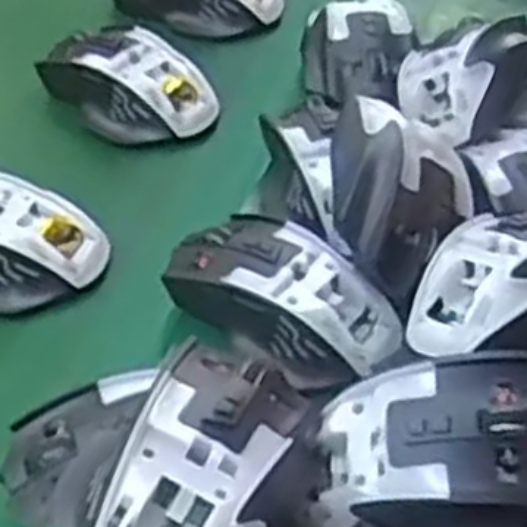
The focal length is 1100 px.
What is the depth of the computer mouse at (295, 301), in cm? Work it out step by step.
Endpoints: (189, 235), (388, 361)
Real size: about 10.9 cm
Apparent size = sqrt((388 - 189)^2 + (361 - 235)^2) = 236 px
Depth = focal length * real size / apparent size = 1100 * 10.9 / 236 = 50.8 cm
